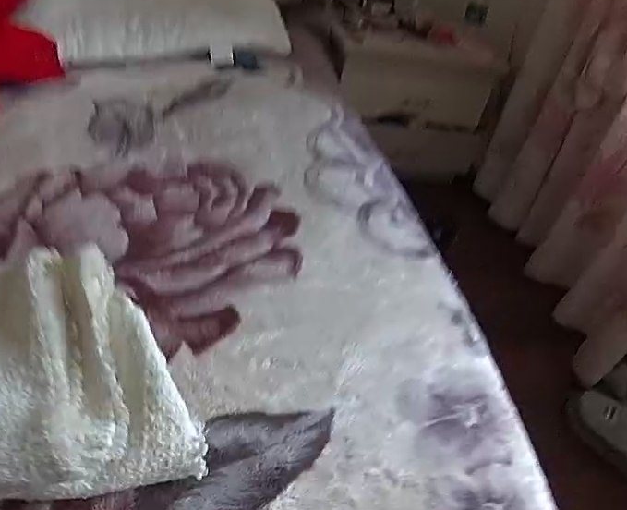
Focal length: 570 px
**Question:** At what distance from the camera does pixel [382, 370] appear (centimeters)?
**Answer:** 67.6 centimeters

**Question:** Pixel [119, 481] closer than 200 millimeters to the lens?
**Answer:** no

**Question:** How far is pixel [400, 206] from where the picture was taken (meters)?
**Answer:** 0.919 meters

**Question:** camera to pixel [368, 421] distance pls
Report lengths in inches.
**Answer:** 24.5 inches

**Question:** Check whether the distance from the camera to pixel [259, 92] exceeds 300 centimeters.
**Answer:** no

